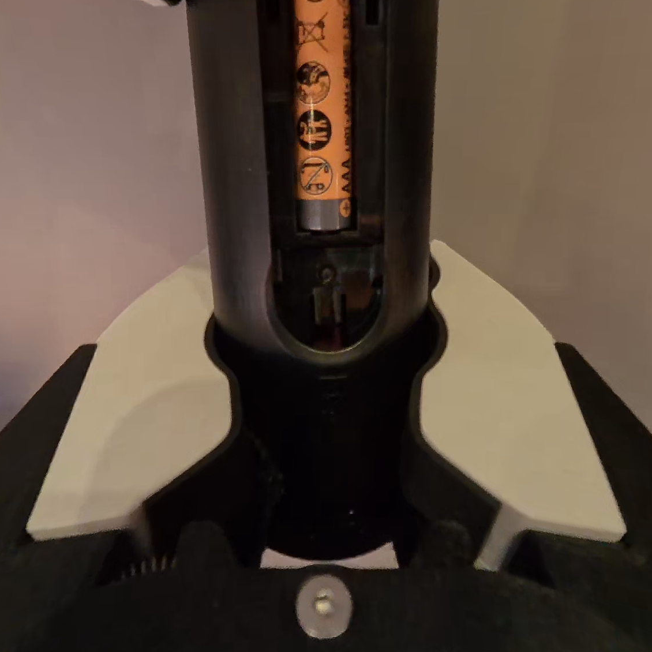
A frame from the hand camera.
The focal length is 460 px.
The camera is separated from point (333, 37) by 2.8 inches.
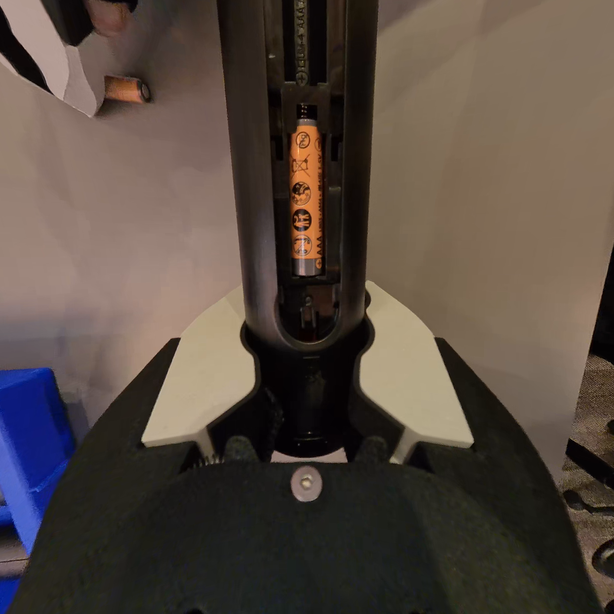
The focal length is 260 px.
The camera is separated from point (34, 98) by 5.7 inches.
